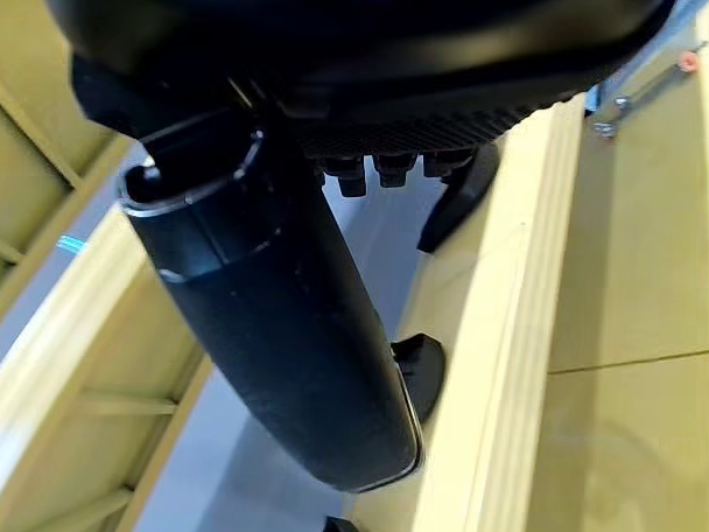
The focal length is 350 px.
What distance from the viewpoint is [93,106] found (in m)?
0.05

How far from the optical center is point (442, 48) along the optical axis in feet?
0.15

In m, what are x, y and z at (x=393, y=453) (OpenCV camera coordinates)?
(0.010, 0.046, 0.084)

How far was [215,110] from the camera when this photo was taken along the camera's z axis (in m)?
0.05

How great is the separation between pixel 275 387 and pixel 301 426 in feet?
0.04

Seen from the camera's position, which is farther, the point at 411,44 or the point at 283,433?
the point at 283,433

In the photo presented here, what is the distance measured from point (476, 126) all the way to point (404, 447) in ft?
0.24

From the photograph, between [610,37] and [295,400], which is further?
[295,400]

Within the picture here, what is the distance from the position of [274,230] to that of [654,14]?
6.0cm

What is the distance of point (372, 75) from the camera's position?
4.9 centimetres

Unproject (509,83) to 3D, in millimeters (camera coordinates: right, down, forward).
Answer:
(22, -26, 51)

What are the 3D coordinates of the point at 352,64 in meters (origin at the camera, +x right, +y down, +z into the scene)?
(0.000, -0.027, 0.048)

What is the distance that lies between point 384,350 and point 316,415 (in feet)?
0.07

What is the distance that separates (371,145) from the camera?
0.07m

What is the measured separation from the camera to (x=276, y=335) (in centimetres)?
6.2

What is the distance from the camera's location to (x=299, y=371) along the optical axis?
0.216 ft

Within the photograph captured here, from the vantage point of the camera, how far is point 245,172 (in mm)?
52

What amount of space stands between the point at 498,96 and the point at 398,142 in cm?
2.0

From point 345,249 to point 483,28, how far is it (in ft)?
0.13

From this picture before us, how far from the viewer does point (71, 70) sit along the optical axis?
4.8cm
